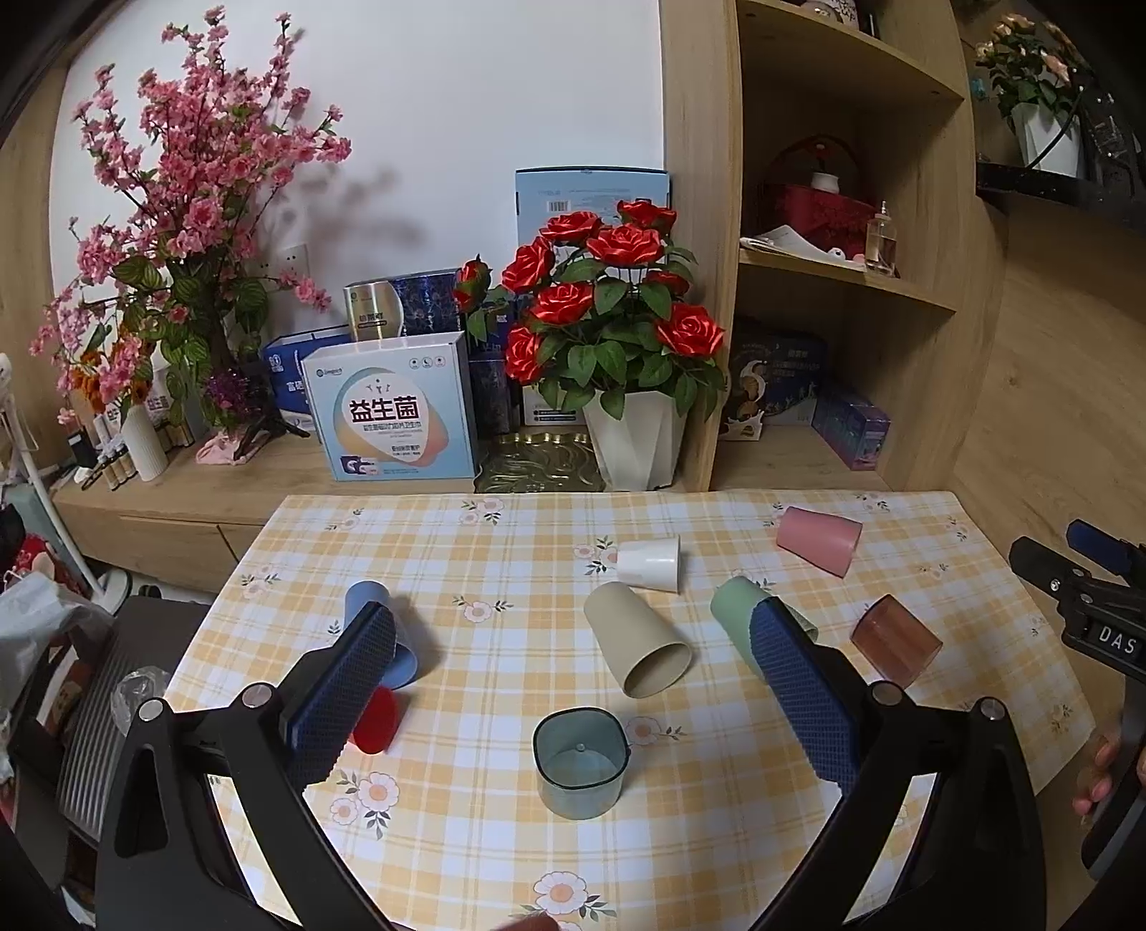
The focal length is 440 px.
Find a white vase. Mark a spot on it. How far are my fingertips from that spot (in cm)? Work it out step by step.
Where the fingertips would meet: at (569, 591), depth ≈ 13.1 cm
White vase: at (638, 447), depth ≈ 61.9 cm
Forward = object depth - fingertip depth = 61.9 - 13.1 = 48.8 cm
Right of the fingertips ≈ 9.7 cm
Down from the fingertips ≈ -7.5 cm
Distance = √(forward² + right² + down²) = √(48.8² + 9.7² + (-7.5)²) = 50.3 cm
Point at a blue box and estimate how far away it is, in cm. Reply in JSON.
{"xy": [546, 192], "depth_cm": 65.6}
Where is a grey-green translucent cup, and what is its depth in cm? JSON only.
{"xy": [579, 745], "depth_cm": 31.7}
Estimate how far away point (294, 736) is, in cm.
6.2
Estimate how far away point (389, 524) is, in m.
0.59
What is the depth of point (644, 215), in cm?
46.8
